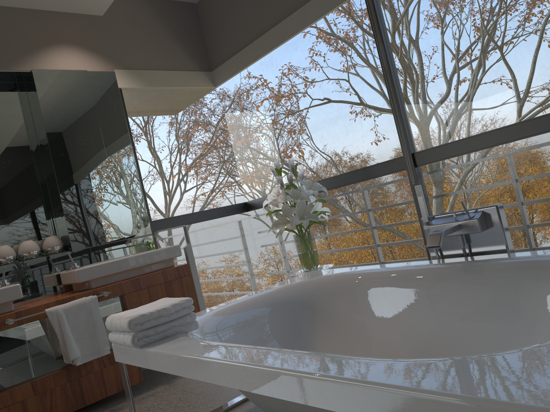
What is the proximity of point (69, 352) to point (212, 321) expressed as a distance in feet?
3.30

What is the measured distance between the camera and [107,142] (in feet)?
12.0

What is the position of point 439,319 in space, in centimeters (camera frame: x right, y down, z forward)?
(72, 52, 210)

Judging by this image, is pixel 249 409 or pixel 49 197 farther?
pixel 49 197

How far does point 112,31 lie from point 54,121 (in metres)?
0.96

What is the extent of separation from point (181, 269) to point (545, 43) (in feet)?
11.2

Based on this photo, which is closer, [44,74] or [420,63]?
[44,74]

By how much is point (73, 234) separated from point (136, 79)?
4.53ft

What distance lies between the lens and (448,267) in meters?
2.13

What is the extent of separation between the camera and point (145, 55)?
4021 millimetres

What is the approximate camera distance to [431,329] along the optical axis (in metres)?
2.12

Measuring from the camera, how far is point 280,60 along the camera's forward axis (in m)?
6.37

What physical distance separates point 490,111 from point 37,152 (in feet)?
12.3

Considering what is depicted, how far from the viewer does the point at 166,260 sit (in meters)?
3.42

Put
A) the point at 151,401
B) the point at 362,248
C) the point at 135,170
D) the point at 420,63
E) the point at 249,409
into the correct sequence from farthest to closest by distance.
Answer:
the point at 420,63 → the point at 362,248 → the point at 135,170 → the point at 151,401 → the point at 249,409

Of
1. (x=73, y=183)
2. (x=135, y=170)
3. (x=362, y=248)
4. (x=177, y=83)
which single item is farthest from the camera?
(x=362, y=248)

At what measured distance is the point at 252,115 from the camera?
3385 centimetres

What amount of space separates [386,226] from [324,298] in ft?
14.2

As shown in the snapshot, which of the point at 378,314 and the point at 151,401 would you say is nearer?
the point at 378,314

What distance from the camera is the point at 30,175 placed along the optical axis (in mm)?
3484

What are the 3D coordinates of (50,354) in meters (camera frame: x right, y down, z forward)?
(-1.32, 0.90, 2.79)

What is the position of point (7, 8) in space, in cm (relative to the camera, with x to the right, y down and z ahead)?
(-190, -137, 339)

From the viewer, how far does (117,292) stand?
10.0 feet
